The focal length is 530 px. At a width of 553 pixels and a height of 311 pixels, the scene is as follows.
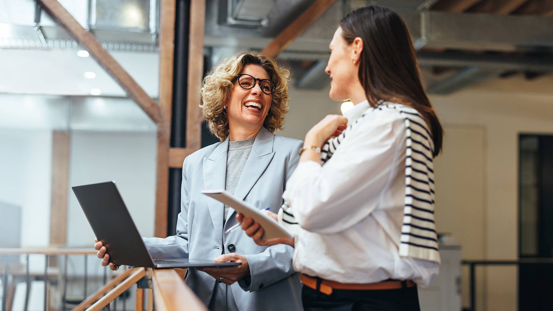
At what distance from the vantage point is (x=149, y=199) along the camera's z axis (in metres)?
5.90

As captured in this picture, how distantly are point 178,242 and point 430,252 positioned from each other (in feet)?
3.45

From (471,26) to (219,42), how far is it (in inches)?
87.0

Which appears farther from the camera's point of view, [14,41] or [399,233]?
[14,41]

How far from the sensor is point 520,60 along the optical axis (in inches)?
218

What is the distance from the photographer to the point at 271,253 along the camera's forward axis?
1664 mm

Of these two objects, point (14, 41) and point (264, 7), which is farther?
point (14, 41)

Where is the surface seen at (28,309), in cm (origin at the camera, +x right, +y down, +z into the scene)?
(-226, 140, 484)

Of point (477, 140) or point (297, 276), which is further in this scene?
point (477, 140)

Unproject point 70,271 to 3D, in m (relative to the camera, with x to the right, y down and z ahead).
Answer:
(-2.22, 1.25, 5.72)

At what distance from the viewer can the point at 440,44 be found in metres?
4.68

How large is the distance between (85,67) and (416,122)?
5278 millimetres

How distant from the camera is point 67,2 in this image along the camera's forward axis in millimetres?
4457

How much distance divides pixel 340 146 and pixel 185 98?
2.72m

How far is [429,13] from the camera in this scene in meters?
4.52

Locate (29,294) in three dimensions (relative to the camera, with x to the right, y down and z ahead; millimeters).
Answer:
(-2341, 1314, 5031)

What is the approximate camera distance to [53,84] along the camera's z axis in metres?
5.71

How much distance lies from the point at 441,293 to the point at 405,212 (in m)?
4.65

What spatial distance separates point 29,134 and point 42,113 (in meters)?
0.27

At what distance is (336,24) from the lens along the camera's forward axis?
15.0 ft

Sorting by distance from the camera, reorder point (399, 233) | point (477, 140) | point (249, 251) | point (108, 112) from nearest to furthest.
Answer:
point (399, 233) < point (249, 251) < point (108, 112) < point (477, 140)

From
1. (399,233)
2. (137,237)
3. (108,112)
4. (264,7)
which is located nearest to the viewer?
(399,233)

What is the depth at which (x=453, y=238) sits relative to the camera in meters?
6.49
